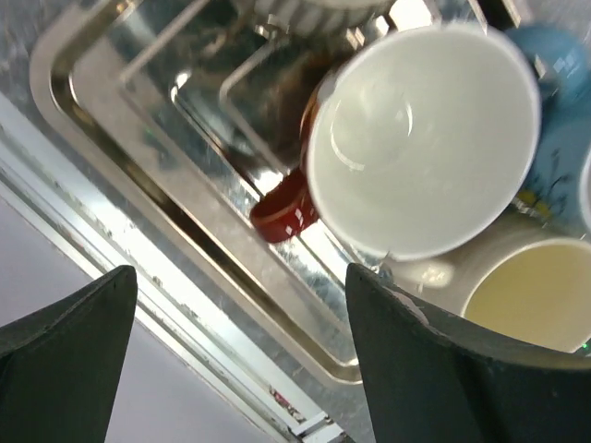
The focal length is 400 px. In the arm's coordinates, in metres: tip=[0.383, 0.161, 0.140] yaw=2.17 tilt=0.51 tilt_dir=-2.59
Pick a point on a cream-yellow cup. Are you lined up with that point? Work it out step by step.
Cream-yellow cup: at (536, 295)
Going straight down, the gripper lands at: (235, 181)
Gap right in the image ~ 0.199 m
Gap up in the image ~ -0.069 m
Image right, in the arm's axes = (cos(yaw), sin(yaw)) = (cos(2.17), sin(2.17)) = (-0.564, 0.826)
Image up, in the arm's axes = (-sin(yaw), cos(yaw)) = (-0.826, -0.564)
Move = gap right * image right + gap up * image up = 0.199 * (-0.564, 0.826) + (-0.069) * (-0.826, -0.564) = (-0.055, 0.203) m
New position = tip + move = (0.383, 0.161) + (-0.055, 0.203) = (0.328, 0.364) m
Length of the move = sqrt((-0.055)**2 + 0.203**2) = 0.210 m
Lined up (within 0.02 m)? 0.210 >= 0.02, so no
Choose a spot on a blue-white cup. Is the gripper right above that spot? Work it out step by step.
Blue-white cup: at (576, 139)
Going straight down, the gripper lands at: (235, 181)
Gap right in the image ~ 0.148 m
Gap up in the image ~ 0.043 m
Image right, in the arm's axes = (cos(yaw), sin(yaw)) = (cos(2.17), sin(2.17)) = (-0.564, 0.826)
Image up, in the arm's axes = (-sin(yaw), cos(yaw)) = (-0.826, -0.564)
Move = gap right * image right + gap up * image up = 0.148 * (-0.564, 0.826) + 0.043 * (-0.826, -0.564) = (-0.119, 0.098) m
New position = tip + move = (0.383, 0.161) + (-0.119, 0.098) = (0.264, 0.259) m
Length of the move = sqrt((-0.119)**2 + 0.098**2) = 0.154 m
Lined up (within 0.02 m)? 0.154 >= 0.02, so no
